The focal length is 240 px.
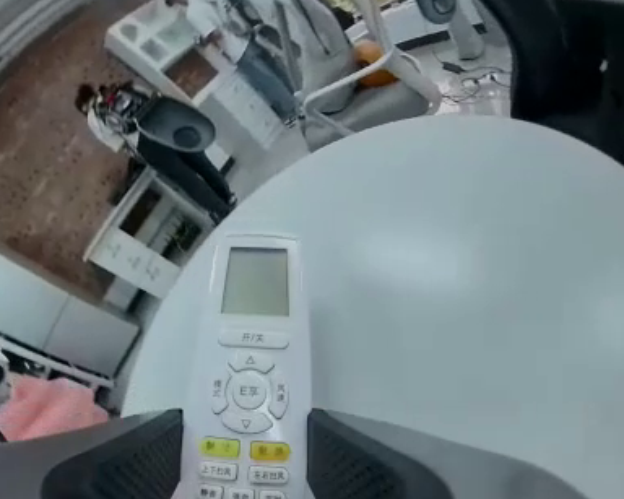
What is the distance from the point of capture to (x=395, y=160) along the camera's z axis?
0.206 metres

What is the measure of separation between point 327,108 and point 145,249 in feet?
5.431

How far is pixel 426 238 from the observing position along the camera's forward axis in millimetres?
154

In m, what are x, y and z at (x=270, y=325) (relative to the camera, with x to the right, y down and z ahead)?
(-0.016, 0.031, 0.096)

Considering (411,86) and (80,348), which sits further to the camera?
(80,348)

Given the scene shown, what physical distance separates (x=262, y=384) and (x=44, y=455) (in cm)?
7.5

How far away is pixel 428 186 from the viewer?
17.5 cm

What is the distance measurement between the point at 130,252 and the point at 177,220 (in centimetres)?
69.5

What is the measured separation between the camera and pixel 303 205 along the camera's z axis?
0.241 m

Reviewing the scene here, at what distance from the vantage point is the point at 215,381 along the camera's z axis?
0.081 m

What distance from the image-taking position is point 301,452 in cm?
7.4

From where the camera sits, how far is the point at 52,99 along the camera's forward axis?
1.293 m

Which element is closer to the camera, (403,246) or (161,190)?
(403,246)

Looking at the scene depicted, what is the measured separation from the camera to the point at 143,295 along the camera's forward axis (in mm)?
1968

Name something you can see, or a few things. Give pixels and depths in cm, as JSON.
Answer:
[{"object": "small grey display", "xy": [257, 283], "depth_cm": 10.5}]

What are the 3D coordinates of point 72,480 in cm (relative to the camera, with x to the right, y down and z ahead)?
(-4.9, 4.9, 2.1)

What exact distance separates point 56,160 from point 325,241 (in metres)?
2.596

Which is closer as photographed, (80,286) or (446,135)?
(446,135)
